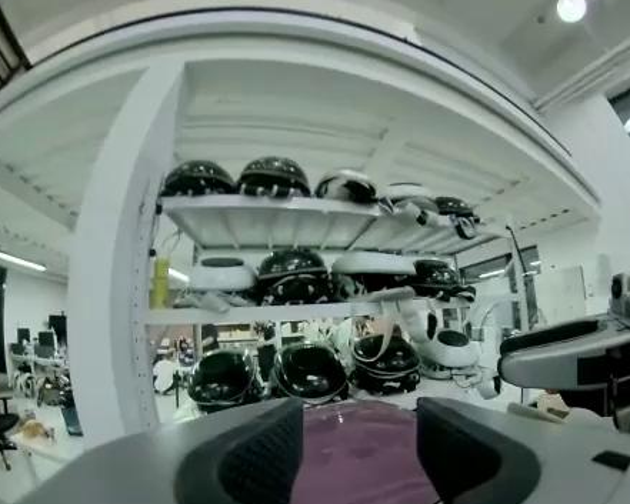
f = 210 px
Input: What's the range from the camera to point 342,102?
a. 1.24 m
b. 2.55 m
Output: a. 1.24 m
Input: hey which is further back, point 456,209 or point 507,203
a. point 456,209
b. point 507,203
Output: b. point 507,203
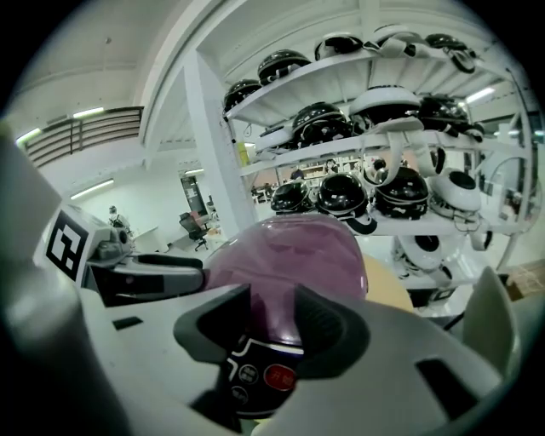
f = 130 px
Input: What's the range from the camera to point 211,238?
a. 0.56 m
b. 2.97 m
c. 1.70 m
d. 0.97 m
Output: c. 1.70 m
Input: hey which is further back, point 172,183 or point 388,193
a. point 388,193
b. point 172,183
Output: b. point 172,183
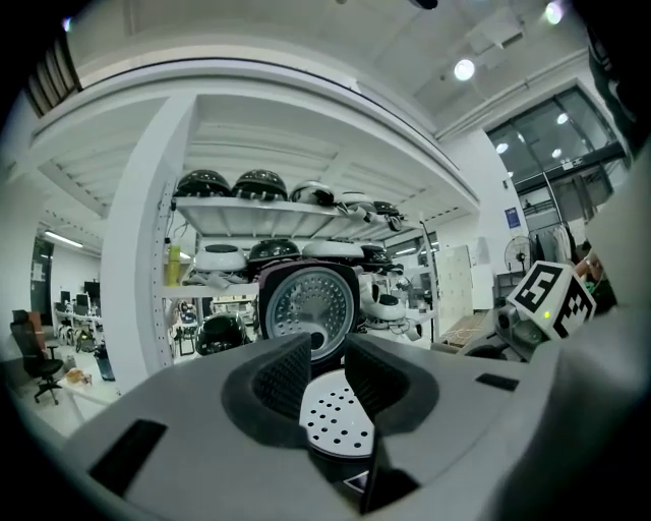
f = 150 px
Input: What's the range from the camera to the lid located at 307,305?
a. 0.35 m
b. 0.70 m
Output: a. 0.35 m
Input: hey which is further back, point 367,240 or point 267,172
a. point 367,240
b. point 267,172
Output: a. point 367,240
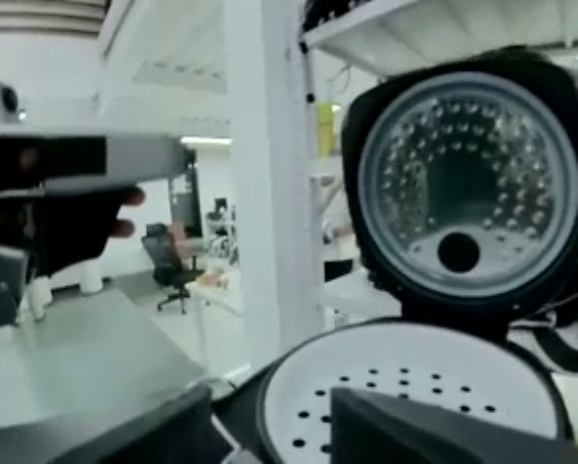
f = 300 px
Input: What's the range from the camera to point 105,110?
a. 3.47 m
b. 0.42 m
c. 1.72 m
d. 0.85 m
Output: a. 3.47 m
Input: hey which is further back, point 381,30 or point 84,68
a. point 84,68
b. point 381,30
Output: a. point 84,68
